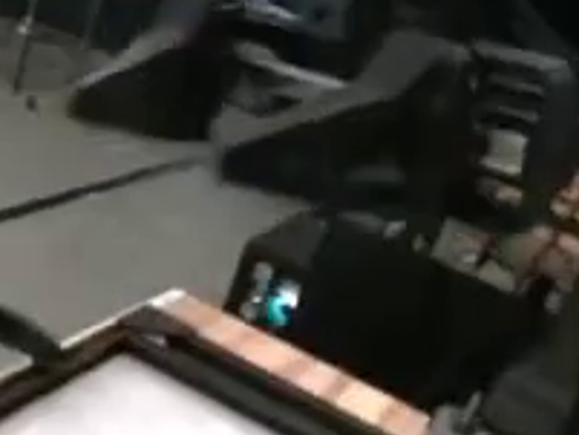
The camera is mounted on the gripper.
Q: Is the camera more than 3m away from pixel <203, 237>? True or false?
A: True
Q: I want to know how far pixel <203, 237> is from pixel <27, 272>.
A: 1.11m
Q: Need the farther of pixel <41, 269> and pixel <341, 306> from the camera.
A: Pixel <41, 269>
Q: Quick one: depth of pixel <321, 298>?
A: 2.28m
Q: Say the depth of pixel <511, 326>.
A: 2.08m
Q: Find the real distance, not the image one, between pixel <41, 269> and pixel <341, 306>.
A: 1.38m
